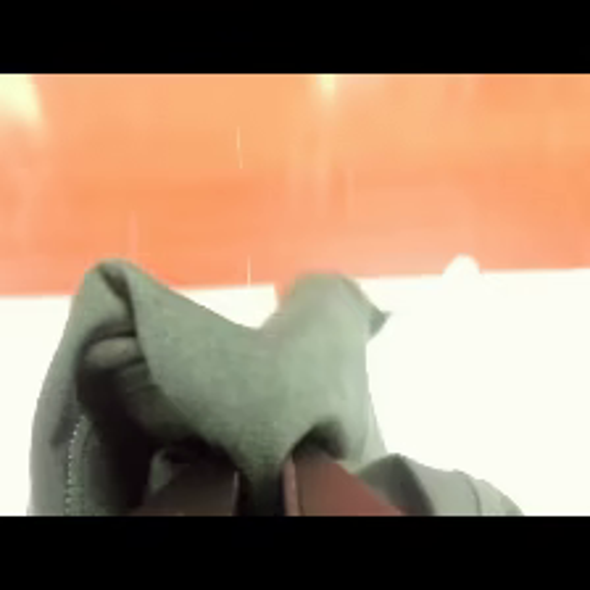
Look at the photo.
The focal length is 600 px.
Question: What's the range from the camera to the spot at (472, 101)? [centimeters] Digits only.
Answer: 54.2

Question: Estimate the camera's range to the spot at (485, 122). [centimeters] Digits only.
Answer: 54.1

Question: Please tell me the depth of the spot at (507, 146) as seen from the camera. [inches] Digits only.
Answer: 21.2

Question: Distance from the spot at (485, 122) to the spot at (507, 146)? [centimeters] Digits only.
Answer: 2.8

